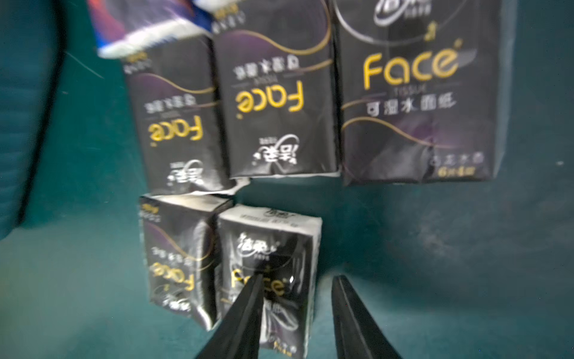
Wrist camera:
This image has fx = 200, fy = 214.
### Which side of the pocket tissues would I tap, right or left as seen in the image, to move it closer to the black pack near 416,93?
Left.

### In the image, which direction should the black pack near 416,93 be nudged to increase its distance from the pocket tissues, left or right?
Right.

### To push the blue-white pack near 143,28 away from the gripper, which side of it should your hand go on, right or left, as seen from the camera?
Right.

